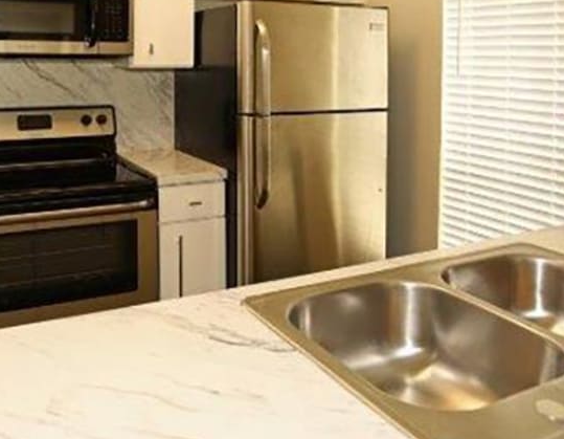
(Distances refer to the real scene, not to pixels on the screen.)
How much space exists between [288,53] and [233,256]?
2.89 ft

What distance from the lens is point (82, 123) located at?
325cm

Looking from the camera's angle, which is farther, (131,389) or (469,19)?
(469,19)

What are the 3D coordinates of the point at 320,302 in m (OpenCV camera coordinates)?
(0.08, 0.16, 1.43)

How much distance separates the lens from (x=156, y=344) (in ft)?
3.89

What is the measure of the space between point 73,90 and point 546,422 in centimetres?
285

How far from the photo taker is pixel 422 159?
345 cm

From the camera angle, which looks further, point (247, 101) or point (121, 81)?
point (121, 81)

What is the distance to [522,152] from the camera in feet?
9.68

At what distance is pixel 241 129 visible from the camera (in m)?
2.84

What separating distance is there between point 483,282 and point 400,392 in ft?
1.43

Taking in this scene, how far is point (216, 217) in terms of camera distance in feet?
9.83

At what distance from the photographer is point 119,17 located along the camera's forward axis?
293 centimetres

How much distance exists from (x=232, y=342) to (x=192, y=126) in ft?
7.46

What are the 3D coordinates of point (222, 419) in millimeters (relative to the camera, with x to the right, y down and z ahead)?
(-79, 261, 938)

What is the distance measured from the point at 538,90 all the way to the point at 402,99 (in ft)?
2.61

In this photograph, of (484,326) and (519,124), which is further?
(519,124)

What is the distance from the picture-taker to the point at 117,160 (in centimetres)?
326

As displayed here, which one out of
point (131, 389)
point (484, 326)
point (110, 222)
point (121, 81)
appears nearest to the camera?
point (131, 389)

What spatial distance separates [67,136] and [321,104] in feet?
3.93

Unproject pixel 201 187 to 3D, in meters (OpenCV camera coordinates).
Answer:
(-0.34, -0.14, 2.94)

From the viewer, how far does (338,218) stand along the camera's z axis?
3.13m

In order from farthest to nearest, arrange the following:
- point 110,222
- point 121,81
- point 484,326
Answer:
point 121,81
point 110,222
point 484,326
